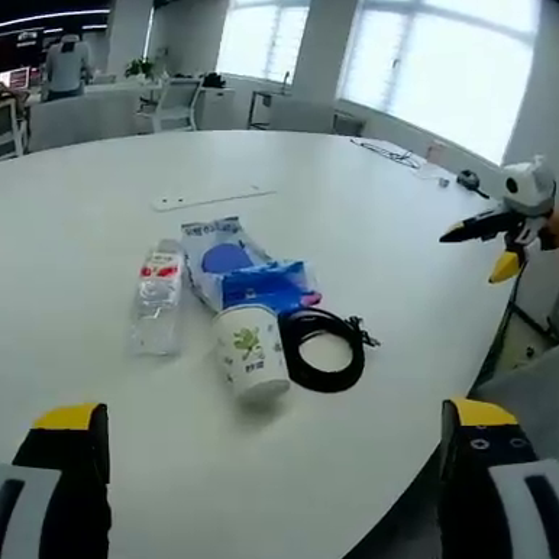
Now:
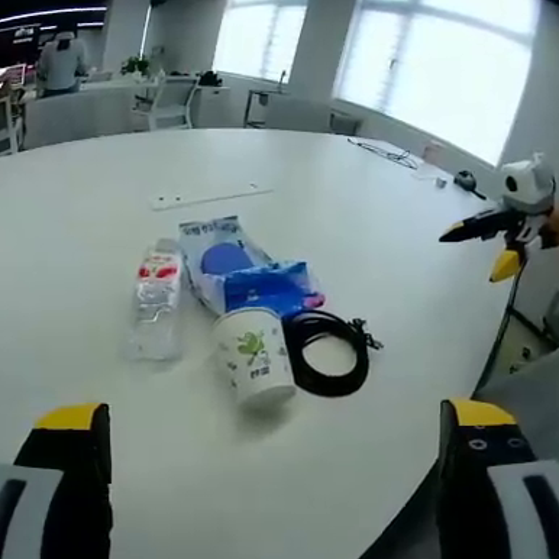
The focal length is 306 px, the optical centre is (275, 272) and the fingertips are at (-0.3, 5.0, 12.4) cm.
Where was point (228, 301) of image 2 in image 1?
[225, 299]
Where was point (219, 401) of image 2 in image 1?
[217, 396]
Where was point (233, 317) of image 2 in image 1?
[230, 314]
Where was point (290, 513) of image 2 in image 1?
[284, 505]
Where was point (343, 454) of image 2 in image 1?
[338, 448]
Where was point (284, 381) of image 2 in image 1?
[278, 375]
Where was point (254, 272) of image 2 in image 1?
[253, 272]
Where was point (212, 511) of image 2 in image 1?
[208, 502]
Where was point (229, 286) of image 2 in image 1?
[227, 284]
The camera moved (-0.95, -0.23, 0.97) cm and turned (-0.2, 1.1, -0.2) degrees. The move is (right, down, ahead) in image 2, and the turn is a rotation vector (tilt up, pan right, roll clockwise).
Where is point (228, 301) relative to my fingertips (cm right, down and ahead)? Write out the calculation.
Same point in image 1: (225, 299)
Lens distortion: small
Corrected for the turn = (225, 299) rotated by (0.2, -1.1, 0.2) degrees = (219, 298)
Disparity in x = 219 - 228 = -9 px, too small to triangulate
Estimated depth ≈ 31.8 cm
Right of the camera = (x - centre x) · depth / focal length = (228 - 275) · 31.8 / 306 = -4.9 cm
Down from the camera = (y - centre y) · depth / focal length = (301 - 272) · 31.8 / 306 = 3.0 cm
Offset = (right, down, depth) - fingertips = (-4.9, 3.0, 31.8) - (-0.3, 5.0, 12.4) = (-4.6, -2.0, 19.4) cm
Between the fingers? no
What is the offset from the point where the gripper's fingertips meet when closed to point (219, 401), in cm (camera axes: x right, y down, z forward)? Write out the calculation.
Same point in image 1: (217, 396)
Lens distortion: small
Corrected for the turn = (217, 396) rotated by (0.2, -1.1, 0.2) degrees = (211, 395)
Disparity in x = 211 - 219 = -8 px, too small to triangulate
Estimated depth ≈ 26.9 cm
Right of the camera ≈ -5.3 cm
Down from the camera ≈ 12.4 cm
Offset = (right, down, depth) - fingertips = (-5.3, 12.4, 26.9) - (-0.3, 5.0, 12.4) = (-5.0, 7.4, 14.5) cm
Between the fingers? no
